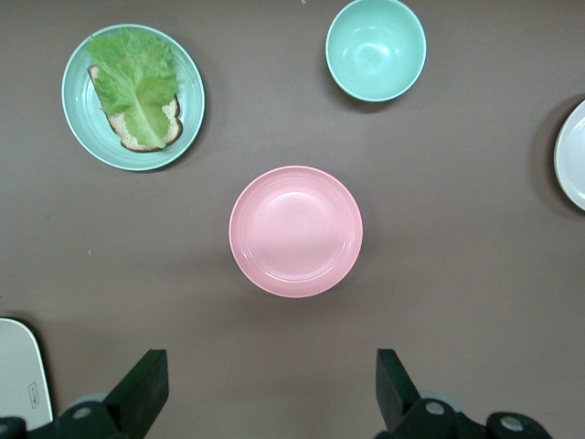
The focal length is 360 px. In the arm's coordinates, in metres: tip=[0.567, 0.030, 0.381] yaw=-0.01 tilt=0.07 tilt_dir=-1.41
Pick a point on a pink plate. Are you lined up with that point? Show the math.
Pink plate: at (295, 221)
Going straight down, the gripper lands at: (285, 225)
Offset right in the image ≈ 0.015 m
Offset up in the image ≈ 0.005 m
Image right, in the arm's axes = (cos(yaw), sin(yaw)) = (cos(-0.01), sin(-0.01)) = (1.000, -0.010)
Image up, in the arm's axes = (-sin(yaw), cos(yaw)) = (0.010, 1.000)
Move = offset right × image right + offset up × image up = 0.015 × (1.000, -0.010) + 0.005 × (0.010, 1.000) = (0.015, 0.005) m
Target = tip + move = (0.567, 0.030) + (0.015, 0.005) = (0.582, 0.035) m
Length of the move = √(0.015² + 0.005²) = 0.016 m
Lined up (within 0.02 m)? 0.016 < 0.02, so yes
